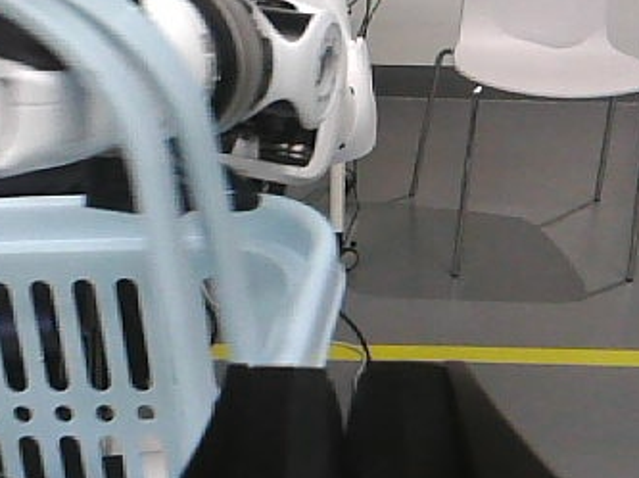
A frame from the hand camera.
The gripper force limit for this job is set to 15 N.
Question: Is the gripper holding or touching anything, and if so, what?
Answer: Unclear; possibly the basket

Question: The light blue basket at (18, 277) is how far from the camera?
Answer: around 1.2 feet

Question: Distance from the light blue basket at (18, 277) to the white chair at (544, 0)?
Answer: around 7.2 feet

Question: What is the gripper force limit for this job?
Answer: The gripper force limit is 15 N.

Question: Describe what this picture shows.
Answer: A light blue plastic basket with slotted sides sits close to the camera beside black gripper fingers, with a white robot arm behind it and white seating on a grey floor marked by a yellow line.

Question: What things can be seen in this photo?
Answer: basket, robot arm, white chairs, cables, yellow floor line, black gripper

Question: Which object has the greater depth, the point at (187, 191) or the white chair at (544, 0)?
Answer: the white chair at (544, 0)

